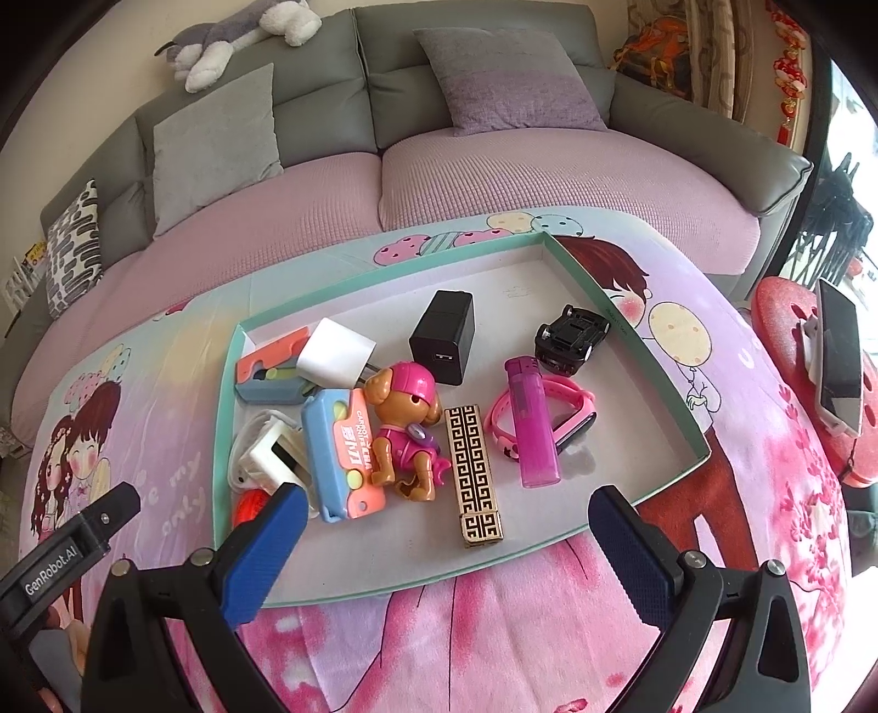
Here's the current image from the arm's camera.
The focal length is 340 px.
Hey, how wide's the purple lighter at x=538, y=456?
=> 2.0 cm
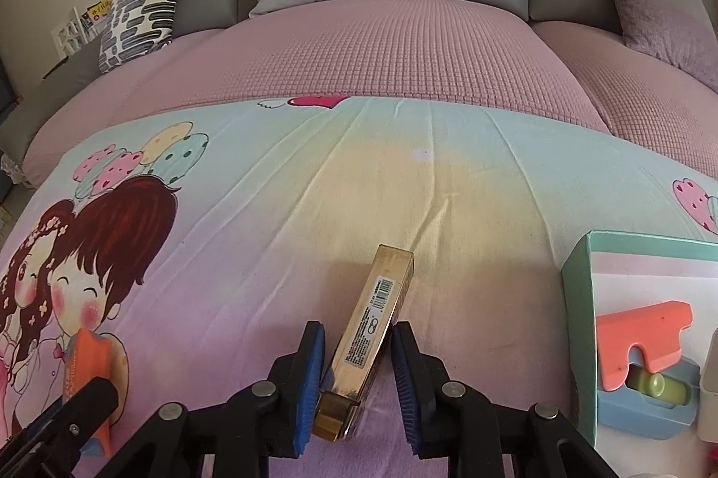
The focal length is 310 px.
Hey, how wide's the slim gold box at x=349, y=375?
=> 1.6 cm
